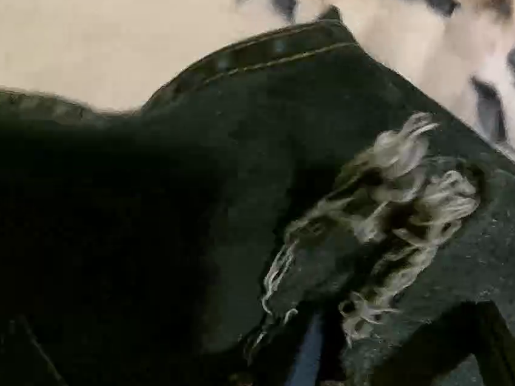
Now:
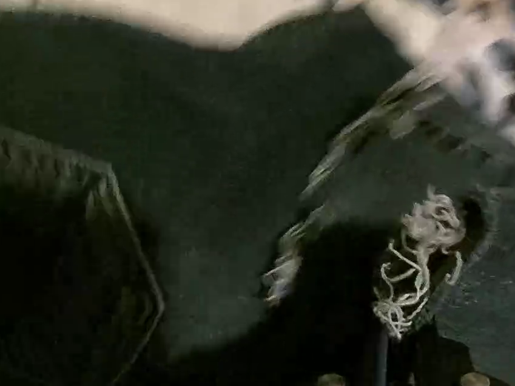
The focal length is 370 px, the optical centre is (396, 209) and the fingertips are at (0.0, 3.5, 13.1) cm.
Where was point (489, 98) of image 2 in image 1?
[514, 125]
